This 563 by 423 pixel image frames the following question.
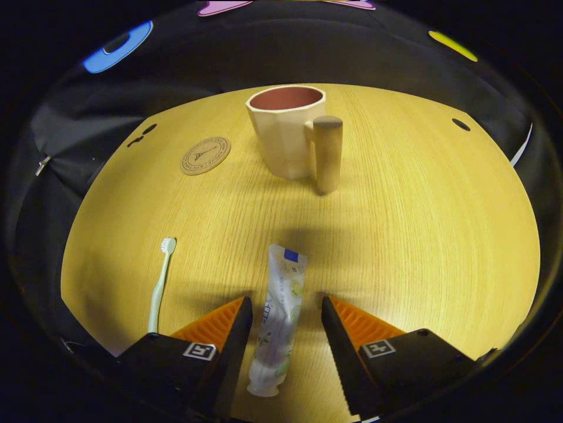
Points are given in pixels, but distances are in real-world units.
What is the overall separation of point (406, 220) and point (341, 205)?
0.242 ft

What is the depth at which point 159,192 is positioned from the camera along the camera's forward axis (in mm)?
254

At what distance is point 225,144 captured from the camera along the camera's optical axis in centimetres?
27.8

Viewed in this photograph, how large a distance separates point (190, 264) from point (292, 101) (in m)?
0.241

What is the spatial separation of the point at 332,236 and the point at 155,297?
8.22 inches

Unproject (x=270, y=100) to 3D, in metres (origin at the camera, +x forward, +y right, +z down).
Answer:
(0.186, -0.014, -0.148)

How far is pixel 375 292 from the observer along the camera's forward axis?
5.33 inches

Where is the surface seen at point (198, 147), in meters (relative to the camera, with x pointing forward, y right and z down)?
(0.290, -0.145, -0.128)

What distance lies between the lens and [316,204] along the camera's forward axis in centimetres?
19.2

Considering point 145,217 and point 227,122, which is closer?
point 145,217

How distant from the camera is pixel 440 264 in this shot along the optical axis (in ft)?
0.431

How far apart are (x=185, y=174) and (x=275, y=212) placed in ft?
0.564

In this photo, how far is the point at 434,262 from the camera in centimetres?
13.4

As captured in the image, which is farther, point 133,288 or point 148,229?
point 148,229

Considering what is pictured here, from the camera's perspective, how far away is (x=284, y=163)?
0.195 metres

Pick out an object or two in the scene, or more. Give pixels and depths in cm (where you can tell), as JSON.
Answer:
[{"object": "bench", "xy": [423, 235], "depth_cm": 15.1}, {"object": "cup", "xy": [288, 129], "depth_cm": 15.7}, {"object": "toothpaste", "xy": [278, 311]}]

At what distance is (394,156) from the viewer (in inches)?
8.24

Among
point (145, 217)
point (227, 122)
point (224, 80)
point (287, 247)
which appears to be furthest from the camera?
point (224, 80)
